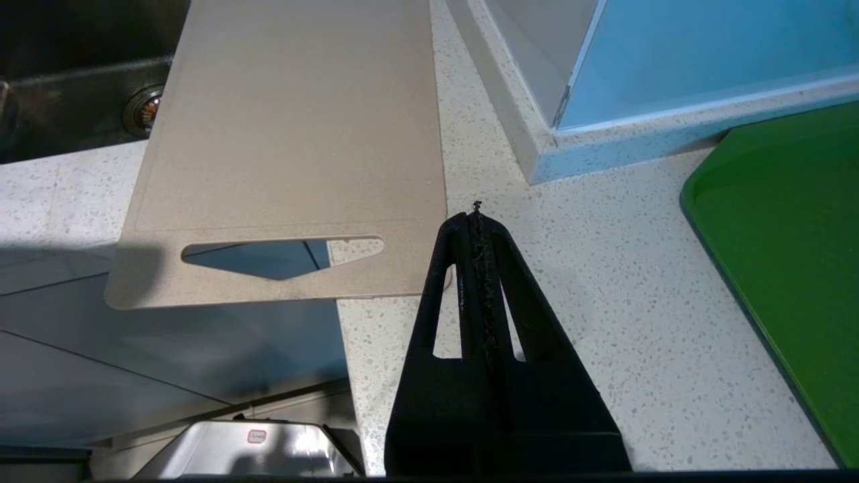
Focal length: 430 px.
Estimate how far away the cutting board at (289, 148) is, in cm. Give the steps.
Real size: about 25.0 cm
Opposite edges: (144, 156), (439, 141)
Size in pixels = sqrt((439 - 144)^2 + (156 - 141)^2) = 295 px
Distance from the camera = focal length * real size / size in pixels = 430 * 25.0 / 295 = 36.4 cm
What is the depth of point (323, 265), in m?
0.343
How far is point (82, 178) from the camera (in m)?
0.352
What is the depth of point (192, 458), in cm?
82.4
